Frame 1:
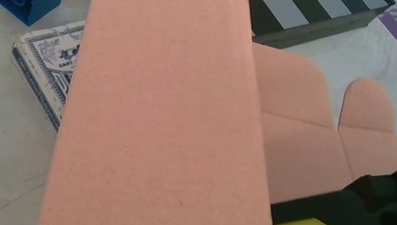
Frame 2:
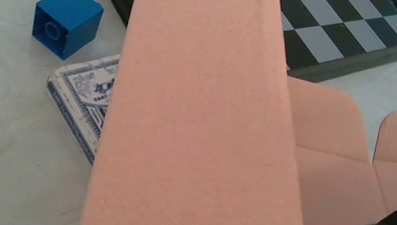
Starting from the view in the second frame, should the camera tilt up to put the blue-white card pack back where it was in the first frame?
No
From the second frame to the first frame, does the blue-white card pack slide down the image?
No
